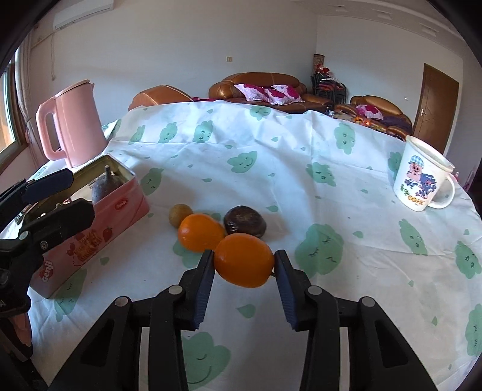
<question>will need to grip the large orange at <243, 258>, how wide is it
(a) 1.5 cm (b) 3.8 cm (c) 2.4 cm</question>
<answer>(b)</answer>
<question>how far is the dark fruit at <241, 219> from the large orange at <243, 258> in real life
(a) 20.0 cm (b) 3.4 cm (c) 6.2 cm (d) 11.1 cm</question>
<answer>(c)</answer>
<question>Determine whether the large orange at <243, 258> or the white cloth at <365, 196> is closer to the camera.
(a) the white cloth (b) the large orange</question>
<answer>(b)</answer>
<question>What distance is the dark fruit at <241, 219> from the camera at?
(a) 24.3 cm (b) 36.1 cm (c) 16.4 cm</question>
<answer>(c)</answer>
